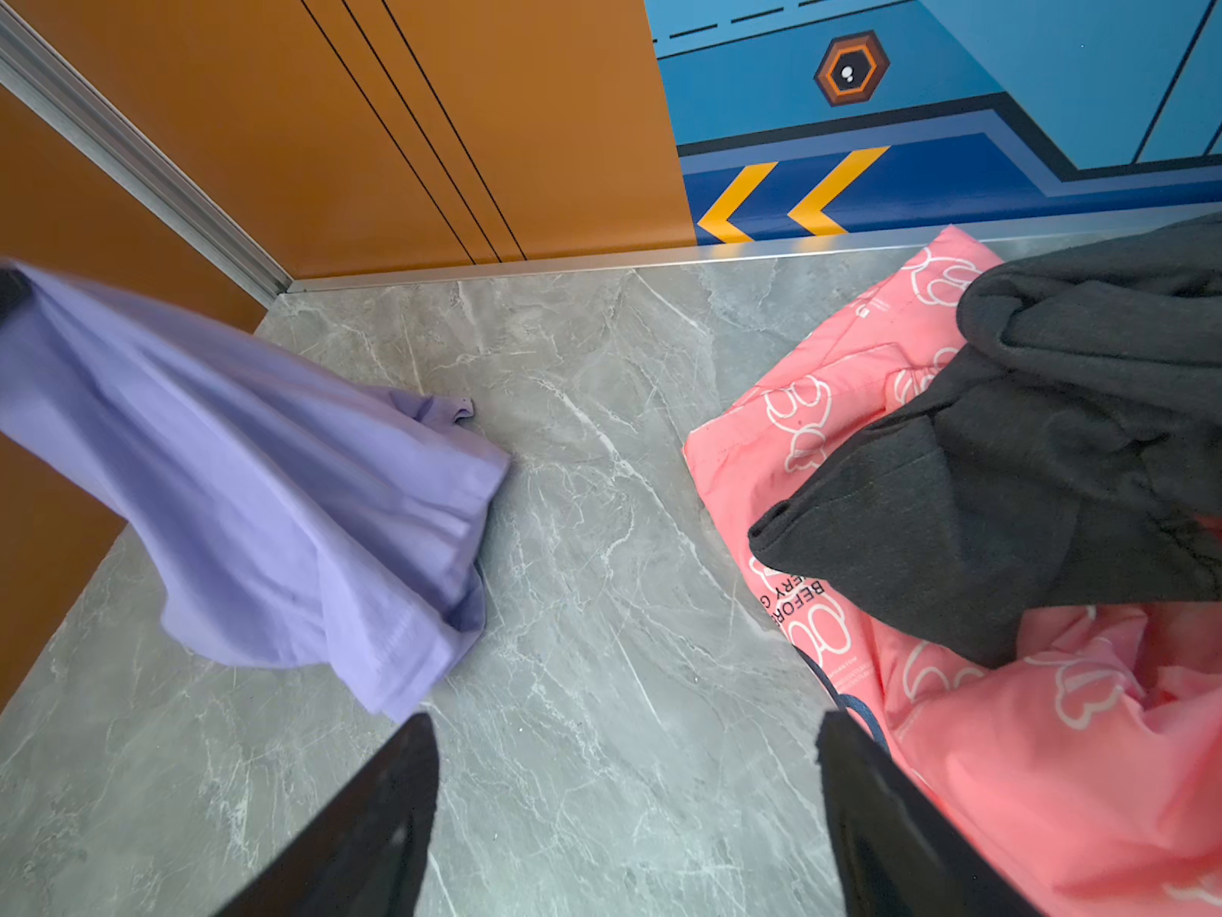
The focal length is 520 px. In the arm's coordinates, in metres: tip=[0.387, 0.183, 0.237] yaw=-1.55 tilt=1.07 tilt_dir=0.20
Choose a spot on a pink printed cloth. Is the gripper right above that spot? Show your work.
Pink printed cloth: at (1151, 766)
Spot straight below the gripper: (756, 775)
Offset right in the picture ≈ 0.118 m
Offset up in the picture ≈ -0.003 m
Picture right, in the arm's axes = (cos(yaw), sin(yaw)) = (cos(-1.55), sin(-1.55)) = (0.021, -1.000)
Picture up, in the arm's axes = (-sin(yaw), cos(yaw)) = (1.000, 0.021)
Move = offset right × picture right + offset up × picture up = 0.118 × (0.021, -1.000) + (-0.003) × (1.000, 0.021) = (-0.001, -0.118) m
Goal = tip + move = (0.387, 0.183) + (-0.001, -0.118) = (0.386, 0.065) m
Length of the move = √((-0.001)² + (-0.118)²) = 0.118 m
Lined up (within 0.02 m)? 0.118 ≥ 0.02, so no
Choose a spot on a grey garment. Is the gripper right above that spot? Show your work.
Grey garment: at (1161, 383)
Spot straight below the gripper: (756, 775)
Offset right in the picture ≈ 0.176 m
Offset up in the picture ≈ 0.108 m
Picture right, in the arm's axes = (cos(yaw), sin(yaw)) = (cos(-1.55), sin(-1.55)) = (0.021, -1.000)
Picture up, in the arm's axes = (-sin(yaw), cos(yaw)) = (1.000, 0.021)
Move = offset right × picture right + offset up × picture up = 0.176 × (0.021, -1.000) + 0.108 × (1.000, 0.021) = (0.112, -0.174) m
Goal = tip + move = (0.387, 0.183) + (0.112, -0.174) = (0.499, 0.009) m
Length of the move = √(0.112² + (-0.174)²) = 0.207 m
Lined up (within 0.02 m)? 0.207 ≥ 0.02, so no
